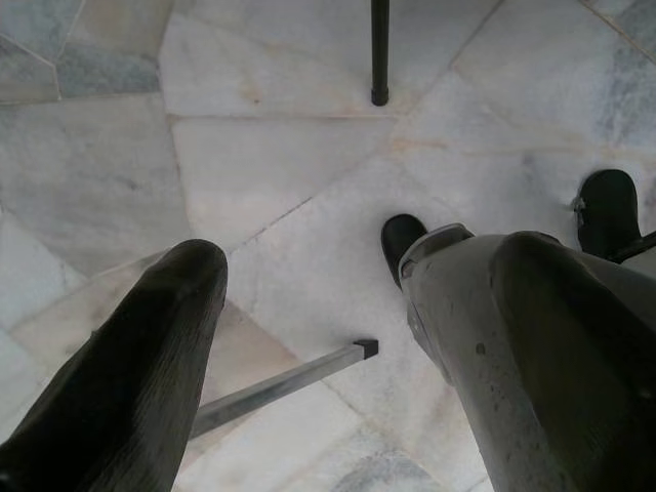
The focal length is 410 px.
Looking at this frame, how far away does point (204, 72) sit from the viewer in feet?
1.940

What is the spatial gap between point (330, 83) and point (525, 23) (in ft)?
0.909

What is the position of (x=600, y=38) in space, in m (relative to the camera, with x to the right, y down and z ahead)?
(0.368, -0.283, 0.546)

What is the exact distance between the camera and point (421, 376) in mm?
598

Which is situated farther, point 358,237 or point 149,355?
point 358,237

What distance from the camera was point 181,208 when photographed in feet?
2.000

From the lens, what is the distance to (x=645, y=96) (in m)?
0.547

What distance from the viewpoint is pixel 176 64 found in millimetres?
593

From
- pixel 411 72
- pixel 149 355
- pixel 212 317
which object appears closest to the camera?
pixel 149 355

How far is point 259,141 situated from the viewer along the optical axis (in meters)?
0.594

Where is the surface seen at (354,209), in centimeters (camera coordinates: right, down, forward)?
(3.8, -5.5, 59.2)

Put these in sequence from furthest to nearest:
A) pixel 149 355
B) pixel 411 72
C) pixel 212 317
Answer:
pixel 411 72, pixel 212 317, pixel 149 355

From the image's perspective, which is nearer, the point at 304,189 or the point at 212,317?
the point at 212,317

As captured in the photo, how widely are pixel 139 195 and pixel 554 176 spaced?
1.967 feet

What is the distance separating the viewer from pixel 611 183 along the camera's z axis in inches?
21.44

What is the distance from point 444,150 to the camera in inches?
22.63

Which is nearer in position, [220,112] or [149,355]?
[149,355]

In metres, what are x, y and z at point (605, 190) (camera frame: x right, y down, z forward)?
(0.373, -0.078, 0.545)

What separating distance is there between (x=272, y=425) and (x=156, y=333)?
2.039ft

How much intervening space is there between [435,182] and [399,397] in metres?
0.317

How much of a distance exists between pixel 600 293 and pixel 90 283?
0.696 m

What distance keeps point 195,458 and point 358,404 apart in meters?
0.275

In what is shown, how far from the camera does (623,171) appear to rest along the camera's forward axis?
21.80 inches
